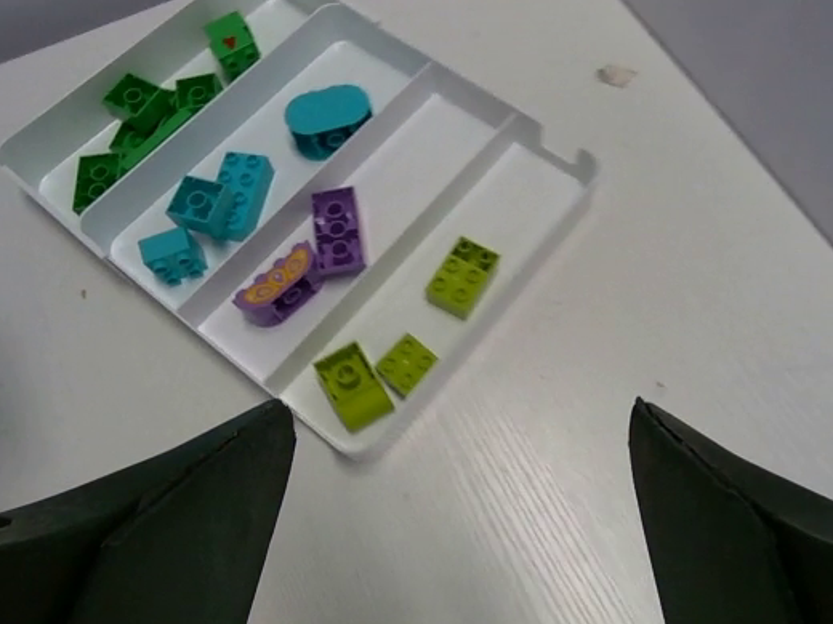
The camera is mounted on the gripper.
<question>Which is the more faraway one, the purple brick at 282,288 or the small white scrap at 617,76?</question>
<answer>The small white scrap</answer>
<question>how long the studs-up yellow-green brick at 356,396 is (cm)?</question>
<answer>5.1 centimetres</answer>
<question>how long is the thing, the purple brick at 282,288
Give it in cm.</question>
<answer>5.8 centimetres</answer>
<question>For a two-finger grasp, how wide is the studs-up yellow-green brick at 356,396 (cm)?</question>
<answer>3.1 centimetres</answer>
